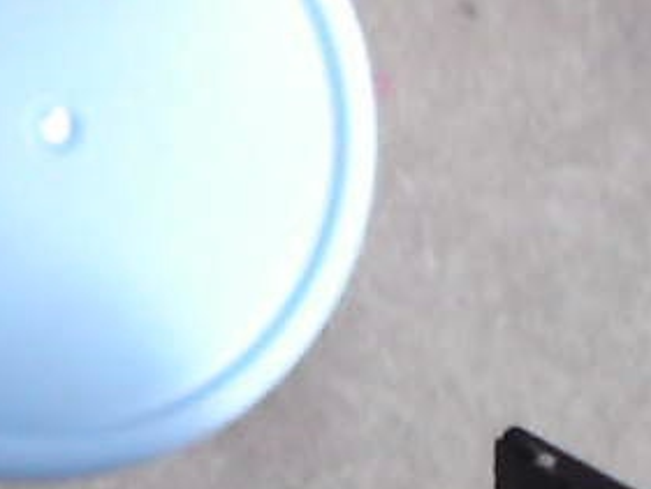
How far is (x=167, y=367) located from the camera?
0.107 m

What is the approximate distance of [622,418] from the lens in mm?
265

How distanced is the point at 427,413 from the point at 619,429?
5.0 cm

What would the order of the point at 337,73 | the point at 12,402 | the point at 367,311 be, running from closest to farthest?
the point at 12,402
the point at 337,73
the point at 367,311

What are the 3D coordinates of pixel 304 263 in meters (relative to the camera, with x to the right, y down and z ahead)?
(-0.002, 0.002, 0.115)

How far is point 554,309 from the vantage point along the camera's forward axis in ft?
0.873

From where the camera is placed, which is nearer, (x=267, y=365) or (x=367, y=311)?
(x=267, y=365)

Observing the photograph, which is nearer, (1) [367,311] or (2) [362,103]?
(2) [362,103]

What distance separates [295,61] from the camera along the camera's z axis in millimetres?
120

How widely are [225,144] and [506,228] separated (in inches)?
6.35

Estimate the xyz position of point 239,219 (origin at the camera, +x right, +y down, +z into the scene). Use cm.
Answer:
(-0.9, -0.3, 11.4)

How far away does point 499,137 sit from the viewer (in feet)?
0.894

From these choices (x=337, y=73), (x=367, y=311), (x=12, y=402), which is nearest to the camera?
(x=12, y=402)

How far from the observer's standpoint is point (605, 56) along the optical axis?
29.0 centimetres

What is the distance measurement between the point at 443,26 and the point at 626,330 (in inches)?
3.48

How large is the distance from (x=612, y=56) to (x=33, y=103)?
21.4cm

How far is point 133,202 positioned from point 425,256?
0.154 metres

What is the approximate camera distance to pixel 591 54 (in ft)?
0.948

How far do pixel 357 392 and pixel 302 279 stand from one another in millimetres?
131

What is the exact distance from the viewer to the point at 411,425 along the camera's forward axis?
245mm

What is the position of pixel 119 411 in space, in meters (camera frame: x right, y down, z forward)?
(-0.021, 0.017, 0.104)

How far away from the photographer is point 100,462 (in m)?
0.103
